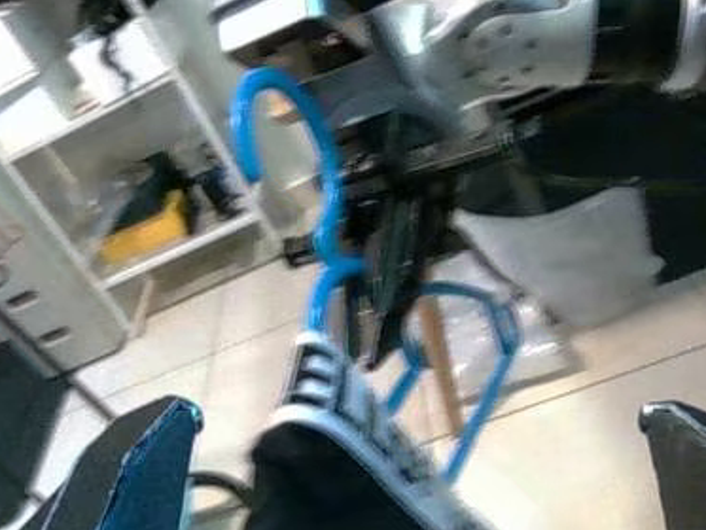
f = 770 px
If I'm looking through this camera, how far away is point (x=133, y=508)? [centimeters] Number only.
8.2
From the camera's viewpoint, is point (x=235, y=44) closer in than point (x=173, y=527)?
No.
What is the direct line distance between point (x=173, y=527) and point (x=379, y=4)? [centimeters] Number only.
28.2
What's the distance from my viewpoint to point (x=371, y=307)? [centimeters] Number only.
29.1
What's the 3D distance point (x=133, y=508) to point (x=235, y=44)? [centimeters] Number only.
23.9
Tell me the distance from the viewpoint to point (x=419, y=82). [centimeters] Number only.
33.8
